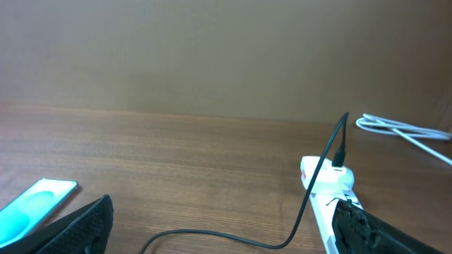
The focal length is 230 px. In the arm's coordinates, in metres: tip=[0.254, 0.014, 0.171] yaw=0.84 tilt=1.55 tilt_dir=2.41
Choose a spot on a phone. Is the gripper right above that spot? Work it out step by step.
Phone: at (25, 212)
Going straight down, the gripper lands: below the image
Gap right in the image ≈ -0.266 m
Gap up in the image ≈ 0.154 m
Image right, in the arm's axes = (cos(yaw), sin(yaw)) = (cos(0.84), sin(0.84)) = (0.667, 0.745)
Image up, in the arm's axes = (-sin(yaw), cos(yaw)) = (-0.745, 0.667)
Move = gap right × image right + gap up × image up = -0.266 × (0.667, 0.745) + 0.154 × (-0.745, 0.667) = (-0.292, -0.095) m
Goal = tip + move = (0.254, 0.014) + (-0.292, -0.095) = (-0.038, -0.081) m
Length of the move = √((-0.292)² + (-0.095)²) = 0.307 m
Lined up (within 0.02 m)? 0.307 ≥ 0.02, so no
